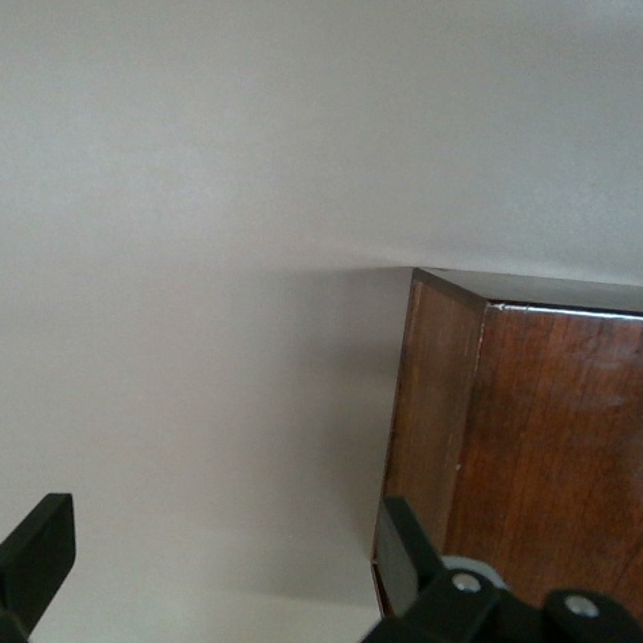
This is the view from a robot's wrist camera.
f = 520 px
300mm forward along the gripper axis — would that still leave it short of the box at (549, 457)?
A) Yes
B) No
B
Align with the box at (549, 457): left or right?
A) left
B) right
B
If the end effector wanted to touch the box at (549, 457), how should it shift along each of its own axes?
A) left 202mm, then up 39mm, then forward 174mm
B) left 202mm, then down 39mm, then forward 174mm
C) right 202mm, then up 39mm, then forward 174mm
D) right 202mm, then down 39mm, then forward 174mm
D
